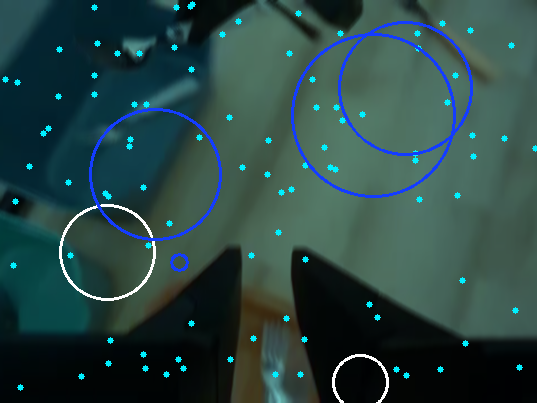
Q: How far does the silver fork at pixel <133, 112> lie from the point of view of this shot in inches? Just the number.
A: 18.3
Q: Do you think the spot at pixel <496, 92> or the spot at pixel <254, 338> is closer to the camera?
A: spot at pixel <254, 338>
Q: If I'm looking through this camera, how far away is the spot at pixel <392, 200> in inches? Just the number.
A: 17.2
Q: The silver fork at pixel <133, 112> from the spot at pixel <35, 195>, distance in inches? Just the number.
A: 7.2
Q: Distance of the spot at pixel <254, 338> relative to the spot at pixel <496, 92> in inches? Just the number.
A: 16.7
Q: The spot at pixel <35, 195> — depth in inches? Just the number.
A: 12.9
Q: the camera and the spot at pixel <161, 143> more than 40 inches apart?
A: No.
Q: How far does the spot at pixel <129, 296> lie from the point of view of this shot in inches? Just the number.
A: 15.7
